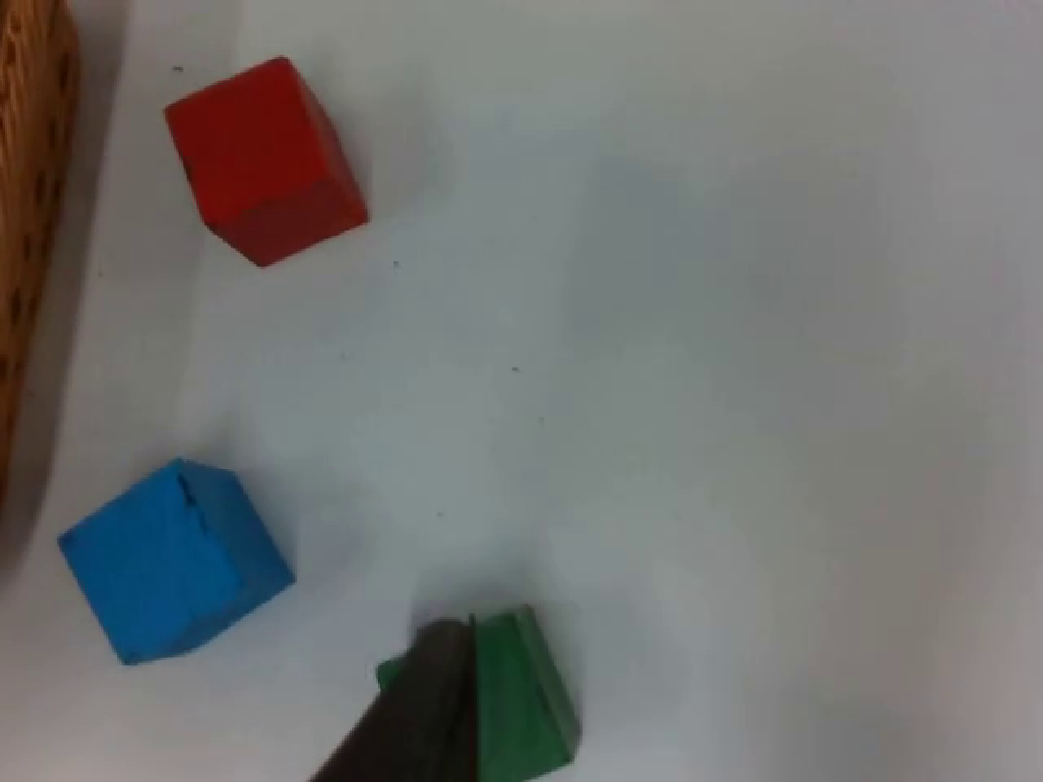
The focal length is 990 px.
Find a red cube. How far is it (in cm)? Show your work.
Position in the image: (264, 157)
Endpoints: (226, 80), (302, 250)
Size in the image = √((302 − 226)² + (250 − 80)²) = 186 px
True size ≈ 6.6 cm
Depth = focal length × true size / size in the image = 990 × 6.6 / 186 = 35.1 cm
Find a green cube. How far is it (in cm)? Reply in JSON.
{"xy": [517, 696], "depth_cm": 30.4}
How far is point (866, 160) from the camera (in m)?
0.365
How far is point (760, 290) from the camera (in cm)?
36.3
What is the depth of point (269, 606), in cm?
37.1
